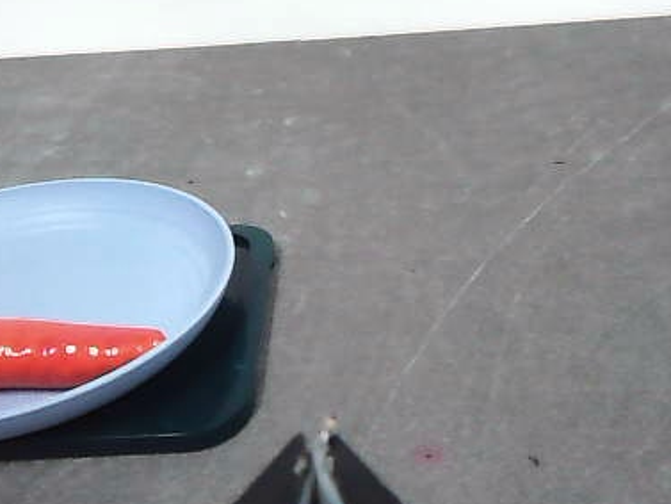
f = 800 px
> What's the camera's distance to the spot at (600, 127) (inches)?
21.0 inches
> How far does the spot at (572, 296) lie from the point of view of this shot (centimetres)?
37.0 centimetres
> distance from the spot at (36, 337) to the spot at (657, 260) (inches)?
11.2 inches
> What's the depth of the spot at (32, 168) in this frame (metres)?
0.534 metres
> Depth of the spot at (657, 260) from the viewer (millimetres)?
390 millimetres
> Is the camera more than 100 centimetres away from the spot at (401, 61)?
no
